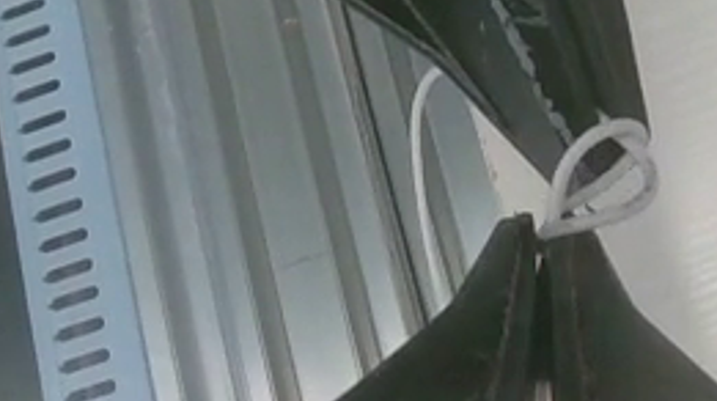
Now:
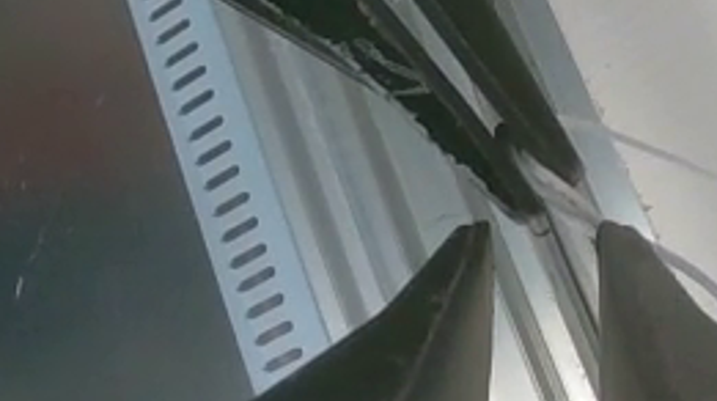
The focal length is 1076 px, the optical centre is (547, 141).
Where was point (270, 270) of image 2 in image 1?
[92, 290]
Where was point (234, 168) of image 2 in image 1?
[69, 171]
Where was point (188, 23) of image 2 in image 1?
[42, 3]
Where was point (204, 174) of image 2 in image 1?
[31, 172]
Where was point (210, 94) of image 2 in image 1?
[54, 85]
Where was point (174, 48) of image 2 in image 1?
[20, 27]
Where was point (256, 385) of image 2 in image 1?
out of view
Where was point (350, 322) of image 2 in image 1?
[177, 360]
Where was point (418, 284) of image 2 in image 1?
on the gripper
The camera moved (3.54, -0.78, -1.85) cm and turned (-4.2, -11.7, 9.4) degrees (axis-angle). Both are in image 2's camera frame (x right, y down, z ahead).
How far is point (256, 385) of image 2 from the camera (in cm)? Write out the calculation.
Same point in image 1: out of view, so can't triangulate
Depth ≈ 40.4 cm
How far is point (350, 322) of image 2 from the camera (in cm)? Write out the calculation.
Same point in image 1: (177, 360)
Lens distortion: small
Without the rotation = (177, 360) rotated by (4.2, 11.7, -9.4) degrees = (443, 308)
Disparity in x = 443 - 350 = 93 px
Pixels from centre = 443 - 547 = -104 px
Depth = (focal length × move right - pixels from centre × move ahead) / disparity = (1076 × 3.54 - (-104) × (-1.85)) / 93 = (3809.04 - 192.4) / 93 = 3616.64 / 93 = 38.9 cm
